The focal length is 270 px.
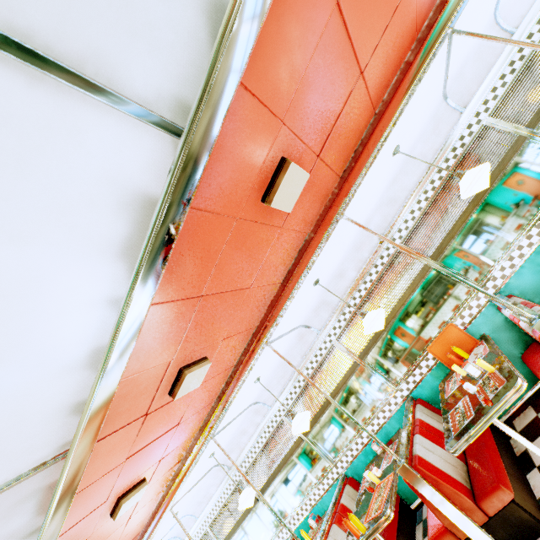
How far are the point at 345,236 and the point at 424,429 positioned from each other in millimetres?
2753

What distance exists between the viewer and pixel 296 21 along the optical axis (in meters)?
1.36

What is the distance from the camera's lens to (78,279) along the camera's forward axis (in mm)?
1106

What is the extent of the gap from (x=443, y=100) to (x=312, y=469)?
661cm

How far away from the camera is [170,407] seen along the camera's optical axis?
9.04ft

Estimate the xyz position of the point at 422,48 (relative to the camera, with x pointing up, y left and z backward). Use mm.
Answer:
(1977, -1359, -2410)

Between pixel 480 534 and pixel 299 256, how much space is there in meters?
3.21

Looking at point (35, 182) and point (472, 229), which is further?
point (472, 229)

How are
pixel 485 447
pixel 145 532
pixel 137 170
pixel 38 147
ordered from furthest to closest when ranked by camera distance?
1. pixel 145 532
2. pixel 485 447
3. pixel 137 170
4. pixel 38 147

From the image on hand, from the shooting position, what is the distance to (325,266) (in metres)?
3.91

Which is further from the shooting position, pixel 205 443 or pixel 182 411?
pixel 205 443

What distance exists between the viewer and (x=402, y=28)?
215cm

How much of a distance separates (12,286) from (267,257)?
187 centimetres

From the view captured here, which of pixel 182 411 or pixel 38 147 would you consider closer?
pixel 38 147

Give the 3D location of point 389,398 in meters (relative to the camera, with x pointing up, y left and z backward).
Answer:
(-2.13, -1.98, -4.47)

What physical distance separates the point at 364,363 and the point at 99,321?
439 cm

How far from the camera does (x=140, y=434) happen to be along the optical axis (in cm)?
260

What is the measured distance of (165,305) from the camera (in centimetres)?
182

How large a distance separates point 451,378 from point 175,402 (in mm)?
3693

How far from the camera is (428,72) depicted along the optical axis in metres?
2.80

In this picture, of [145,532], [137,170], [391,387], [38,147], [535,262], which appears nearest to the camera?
[38,147]

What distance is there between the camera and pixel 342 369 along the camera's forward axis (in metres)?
4.85

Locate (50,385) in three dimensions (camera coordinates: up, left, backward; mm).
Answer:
(-553, 1055, -1296)
